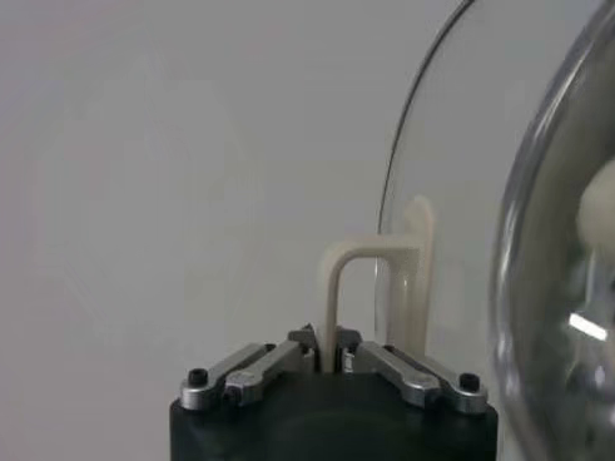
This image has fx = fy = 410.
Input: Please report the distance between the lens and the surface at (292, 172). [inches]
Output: I'd estimate 19.4 inches.
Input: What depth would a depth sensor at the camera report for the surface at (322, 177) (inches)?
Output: I'd estimate 19.5 inches.
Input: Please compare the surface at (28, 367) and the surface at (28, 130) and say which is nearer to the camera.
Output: The surface at (28, 130) is closer to the camera.
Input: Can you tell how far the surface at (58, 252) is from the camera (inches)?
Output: Depth: 20.4 inches.
